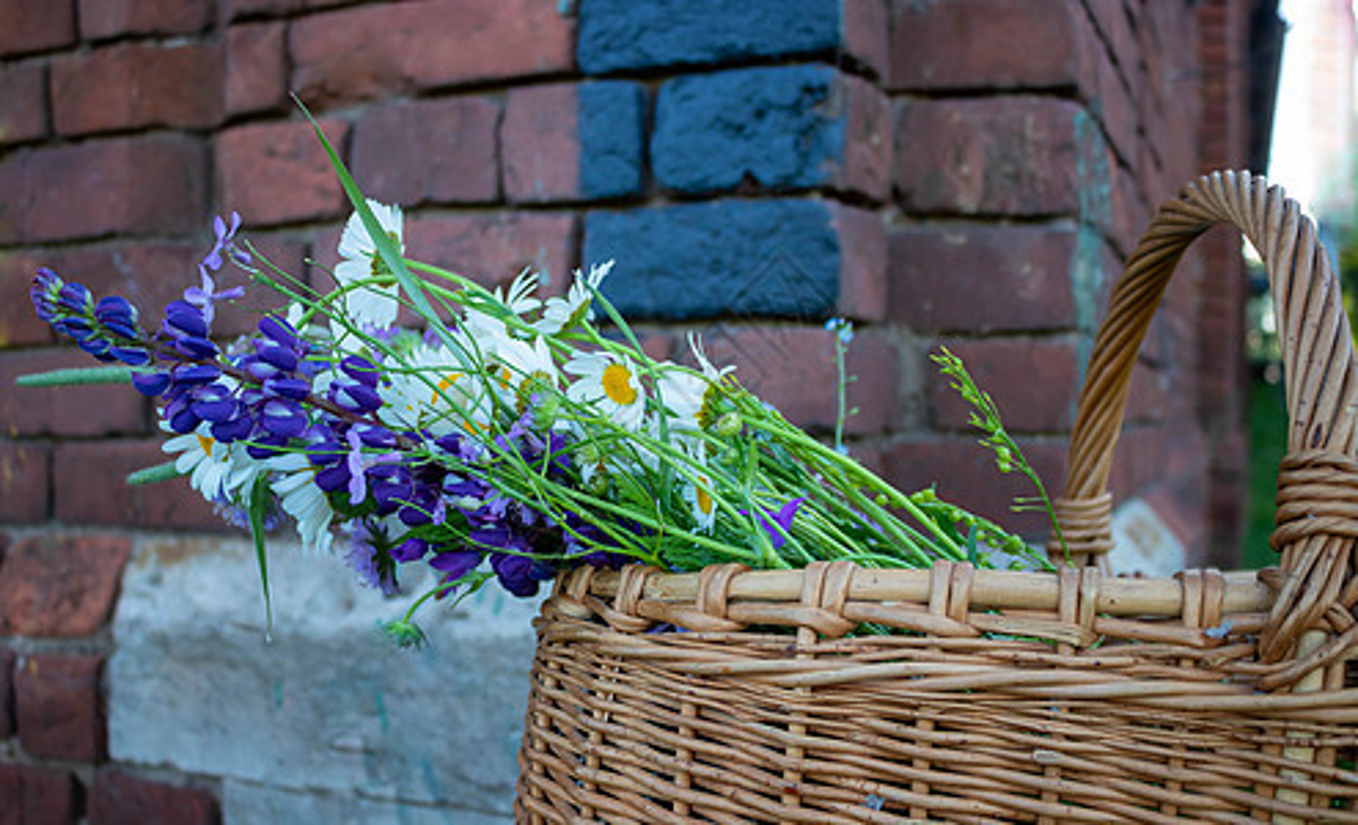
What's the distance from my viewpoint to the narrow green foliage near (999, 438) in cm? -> 72.8 centimetres
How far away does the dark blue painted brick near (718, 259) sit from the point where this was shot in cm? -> 89.9 centimetres
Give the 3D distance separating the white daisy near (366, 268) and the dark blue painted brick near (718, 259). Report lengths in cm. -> 28.8 centimetres
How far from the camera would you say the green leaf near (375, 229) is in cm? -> 58.8 centimetres
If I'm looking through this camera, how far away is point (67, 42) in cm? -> 110.1 centimetres
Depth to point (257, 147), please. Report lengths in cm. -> 102.2 centimetres
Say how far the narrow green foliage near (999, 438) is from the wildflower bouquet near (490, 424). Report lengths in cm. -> 22.5 centimetres
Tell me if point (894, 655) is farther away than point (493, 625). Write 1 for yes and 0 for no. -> 0
